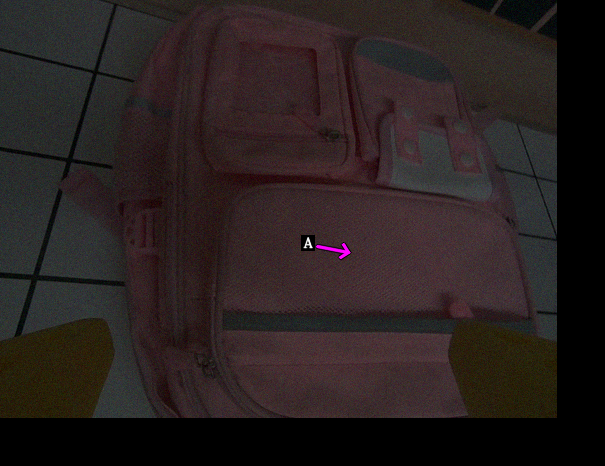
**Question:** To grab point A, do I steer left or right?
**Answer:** Looks like right.

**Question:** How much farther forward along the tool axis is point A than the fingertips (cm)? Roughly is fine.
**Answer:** 12 centimeters or so.

